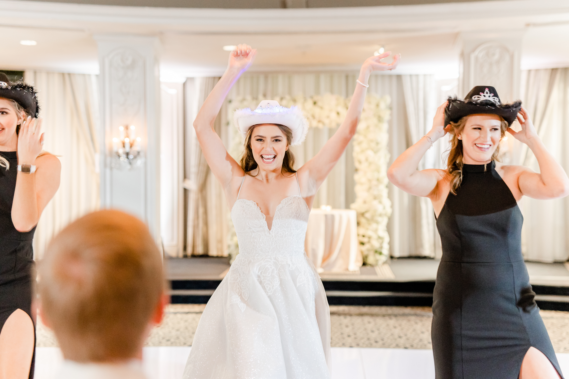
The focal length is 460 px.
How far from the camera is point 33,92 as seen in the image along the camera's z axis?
2508 millimetres

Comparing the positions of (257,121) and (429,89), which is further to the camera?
(429,89)

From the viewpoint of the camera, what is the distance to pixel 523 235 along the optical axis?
7.82m

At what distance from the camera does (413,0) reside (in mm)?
5871

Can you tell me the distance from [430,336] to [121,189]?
13.5 feet

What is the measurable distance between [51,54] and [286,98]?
12.1ft

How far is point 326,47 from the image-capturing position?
6660 mm

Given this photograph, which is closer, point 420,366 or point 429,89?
point 420,366

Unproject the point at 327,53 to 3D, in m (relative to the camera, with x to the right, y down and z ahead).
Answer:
(0.67, -2.09, 7.11)

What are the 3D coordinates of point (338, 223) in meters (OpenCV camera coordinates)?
(0.82, 0.52, 7.01)

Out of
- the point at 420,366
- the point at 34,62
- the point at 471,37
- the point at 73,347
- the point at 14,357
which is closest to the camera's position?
the point at 73,347

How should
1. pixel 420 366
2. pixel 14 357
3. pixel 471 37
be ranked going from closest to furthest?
pixel 14 357 → pixel 420 366 → pixel 471 37

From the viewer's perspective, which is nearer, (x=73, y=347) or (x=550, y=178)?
(x=73, y=347)

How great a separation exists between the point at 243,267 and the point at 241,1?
467cm

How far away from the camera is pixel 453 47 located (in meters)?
6.65

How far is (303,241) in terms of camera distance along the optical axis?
2520 mm

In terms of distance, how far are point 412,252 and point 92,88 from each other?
661 cm

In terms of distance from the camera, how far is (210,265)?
779 centimetres

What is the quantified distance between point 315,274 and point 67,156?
7266 mm

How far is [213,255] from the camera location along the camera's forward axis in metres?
8.77

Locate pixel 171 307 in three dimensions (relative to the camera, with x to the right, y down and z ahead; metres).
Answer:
(-1.46, 1.52, 5.99)

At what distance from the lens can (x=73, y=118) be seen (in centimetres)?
839

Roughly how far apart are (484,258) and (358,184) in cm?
585
